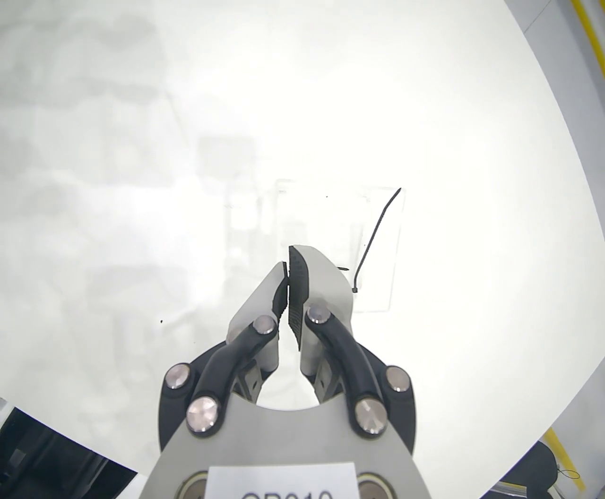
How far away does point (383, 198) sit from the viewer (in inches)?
8.10

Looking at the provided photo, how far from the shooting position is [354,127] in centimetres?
19.1

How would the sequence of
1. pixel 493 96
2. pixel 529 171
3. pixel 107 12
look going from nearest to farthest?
pixel 107 12 < pixel 493 96 < pixel 529 171

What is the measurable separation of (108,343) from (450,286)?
12.75 inches

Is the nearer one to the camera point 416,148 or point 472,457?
point 416,148

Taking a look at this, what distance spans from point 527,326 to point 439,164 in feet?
0.822

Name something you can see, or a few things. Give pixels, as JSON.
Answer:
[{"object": "thin black zip tie", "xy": [373, 234]}, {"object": "clear sheet", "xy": [378, 302]}]

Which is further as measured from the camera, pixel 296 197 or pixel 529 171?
pixel 529 171

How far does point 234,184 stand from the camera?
0.593 feet

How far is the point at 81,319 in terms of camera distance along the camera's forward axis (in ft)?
0.567

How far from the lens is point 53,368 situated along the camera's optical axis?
0.568 ft

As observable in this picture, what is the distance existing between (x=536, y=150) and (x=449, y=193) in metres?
0.127

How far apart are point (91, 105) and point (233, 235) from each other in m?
0.135

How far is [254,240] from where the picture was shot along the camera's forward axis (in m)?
0.191

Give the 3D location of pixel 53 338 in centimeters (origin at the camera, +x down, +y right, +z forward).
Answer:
(8.1, -19.5, 17.0)

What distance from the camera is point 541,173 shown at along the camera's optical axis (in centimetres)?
23.5

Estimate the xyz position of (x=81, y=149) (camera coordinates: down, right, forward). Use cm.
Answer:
(-6.4, -15.3, 15.5)

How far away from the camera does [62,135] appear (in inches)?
5.95
